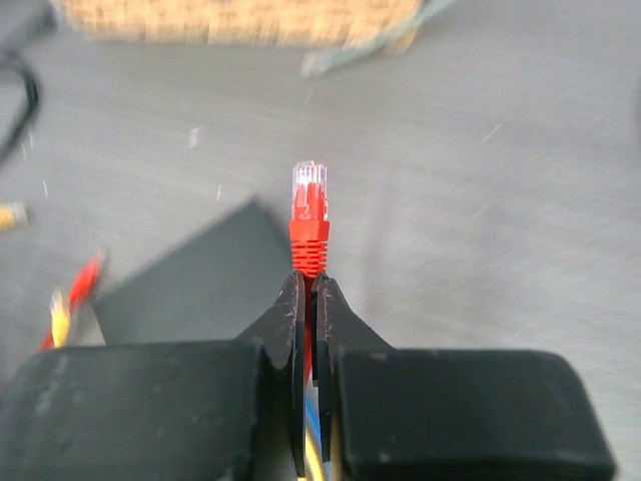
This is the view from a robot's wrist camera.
**Question:** Which one's nearer, the plug @ (309, 200) or pixel (559, 243)?
**Answer:** The plug @ (309, 200).

**Question:** Please identify which of pixel (90, 170) and the switch @ (200, 292) is nearest the camera.
**Answer:** The switch @ (200, 292).

**Question:** In this picture, how far from the camera is pixel (537, 204)? (in centimeters)
**Answer:** ~27.8 centimeters.

**Question:** What is the distance between the camera and pixel (618, 73)? (in centimeters)
**Answer:** ~28.8 centimeters.

**Question:** Of pixel (413, 302) and pixel (346, 88), is the latter farther from the camera? Write 1 for yes and 0 for no.
**Answer:** 1

**Question:** Depth estimate for pixel (22, 331), please. (in centimeters)
**Answer:** ~33.9 centimeters.

**Question:** Kindly provide the distance between the switch @ (200, 292) and the plug @ (309, 200). (in centimeters)
**Answer:** ~17.4 centimeters.

